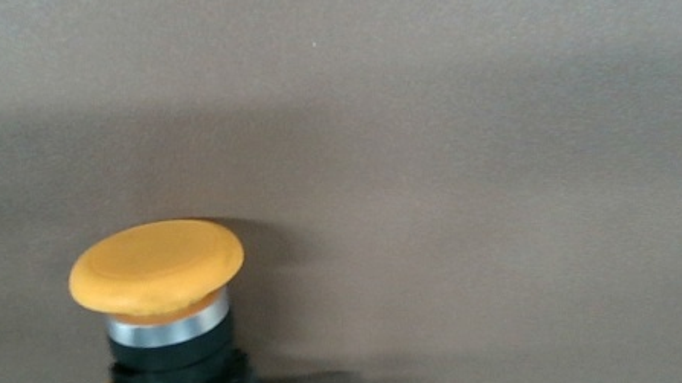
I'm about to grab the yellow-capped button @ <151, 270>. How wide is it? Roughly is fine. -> 35 mm
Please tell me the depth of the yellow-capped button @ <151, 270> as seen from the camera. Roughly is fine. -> 125 mm
